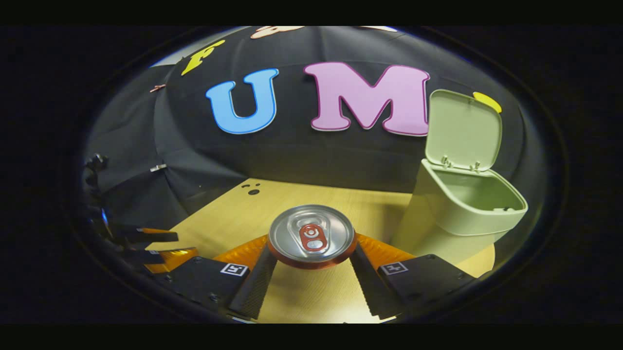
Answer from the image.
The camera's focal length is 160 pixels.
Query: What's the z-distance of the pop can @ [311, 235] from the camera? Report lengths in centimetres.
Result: About 9.0 centimetres.
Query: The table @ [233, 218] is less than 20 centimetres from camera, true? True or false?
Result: false
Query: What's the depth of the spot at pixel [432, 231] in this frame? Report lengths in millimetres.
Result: 146 millimetres or so.
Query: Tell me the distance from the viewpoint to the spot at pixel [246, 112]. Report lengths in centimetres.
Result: Somewhere near 46.4 centimetres.
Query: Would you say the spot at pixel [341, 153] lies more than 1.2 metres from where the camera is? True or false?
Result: false
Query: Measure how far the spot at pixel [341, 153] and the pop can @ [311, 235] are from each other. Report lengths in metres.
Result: Straight line: 0.474 metres.
